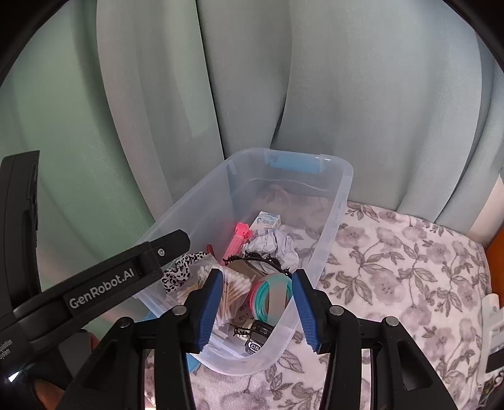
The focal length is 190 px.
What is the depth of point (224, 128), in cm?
31.9
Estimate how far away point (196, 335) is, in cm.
6.7
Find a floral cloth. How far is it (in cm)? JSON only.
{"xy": [409, 268], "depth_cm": 26.7}
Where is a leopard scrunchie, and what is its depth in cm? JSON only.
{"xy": [179, 268], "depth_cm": 23.4}
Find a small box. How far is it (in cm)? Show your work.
Location: (267, 219)
Edge pixels: (253, 222), (280, 218)
Size in the image = √((280 − 253)² + (222 − 218)²) = 27 px
Physical size ≈ 5.5 cm
Distance = focal length × physical size ÷ size in the image = 190 × 5.5 ÷ 27 = 38.7 cm
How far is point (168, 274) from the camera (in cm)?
22.7
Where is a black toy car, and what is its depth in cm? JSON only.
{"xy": [256, 338], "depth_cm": 20.6}
